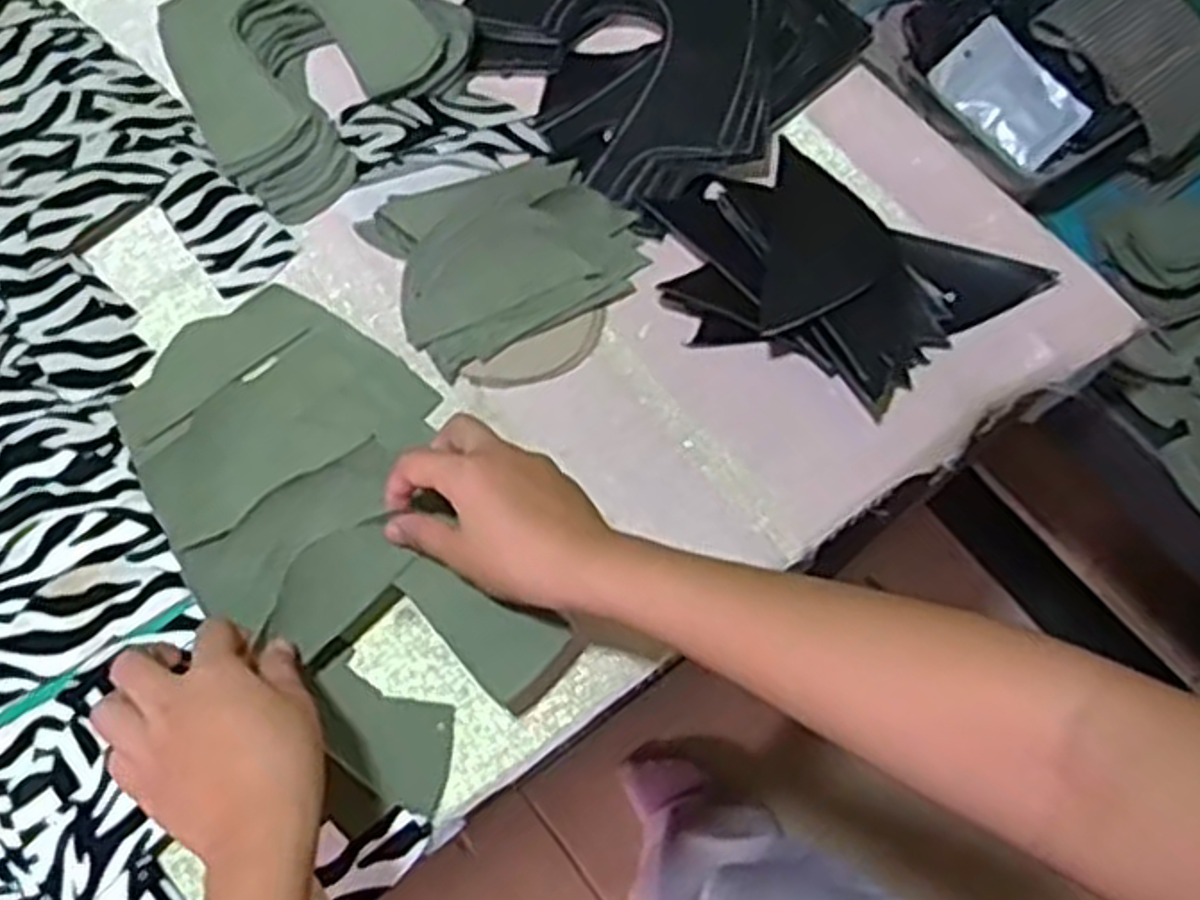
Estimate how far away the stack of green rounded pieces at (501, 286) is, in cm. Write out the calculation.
Edge pixels: (360, 236), (643, 237)
True size ≈ 16.0 cm
Apparent size = √((643 - 360)² + (237 - 236)²) = 283 px
Focal length ≈ 1150 px
Depth = focal length · true size / apparent size = 1150 · 16.0 / 283 = 65.0 cm
